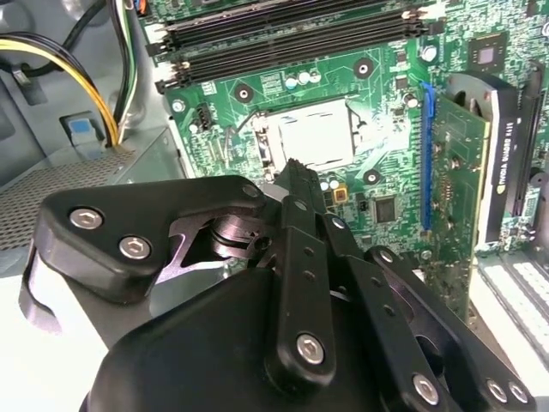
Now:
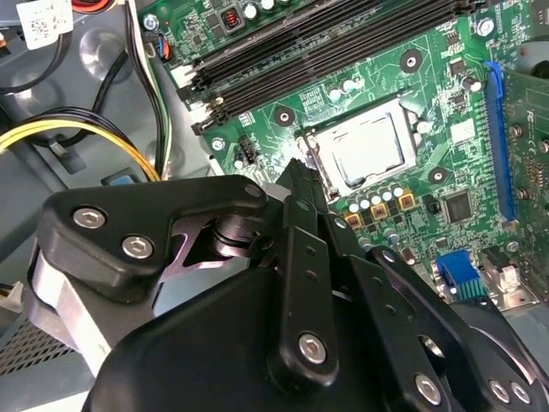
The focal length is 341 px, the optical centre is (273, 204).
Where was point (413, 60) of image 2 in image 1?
[365, 68]
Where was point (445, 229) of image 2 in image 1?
[371, 228]
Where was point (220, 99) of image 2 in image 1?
[187, 64]
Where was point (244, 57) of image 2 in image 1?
[215, 29]
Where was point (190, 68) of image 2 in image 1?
[161, 26]
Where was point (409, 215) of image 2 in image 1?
[342, 208]
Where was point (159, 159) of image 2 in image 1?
[118, 108]
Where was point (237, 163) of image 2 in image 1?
[192, 127]
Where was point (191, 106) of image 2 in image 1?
[159, 64]
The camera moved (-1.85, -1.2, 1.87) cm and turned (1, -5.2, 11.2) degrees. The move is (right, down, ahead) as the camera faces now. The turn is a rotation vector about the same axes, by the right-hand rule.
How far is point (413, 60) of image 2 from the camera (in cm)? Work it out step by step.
In image 1: (365, 68)
Lens distortion: small
Without the rotation = (365, 68) rotated by (-1, 5.2, -11.2) degrees = (370, 53)
Shift in x = 370 - 413 = -43 px
Pixels from centre = 370 - 273 = 97 px
Depth = (focal length * move right - pixels from centre * move ahead) / shift = (341 * (-1.85) - 97 * 1.87) / (-43) = (-630.85 - 181.39) / (-43) = -812.24 / (-43) = 18.9 cm
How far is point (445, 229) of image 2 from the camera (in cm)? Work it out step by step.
In image 1: (371, 228)
Lens distortion: small
Without the rotation = (371, 228) rotated by (-1, 5.2, -11.2) degrees = (409, 212)
Shift in x = 409 - 445 = -36 px
Pixels from centre = 409 - 273 = 136 px
Depth = (focal length * move right - pixels from centre * move ahead) / shift = (341 * (-1.85) - 136 * 1.87) / (-36) = (-630.85 - 254.32) / (-36) = -885.17 / (-36) = 24.6 cm
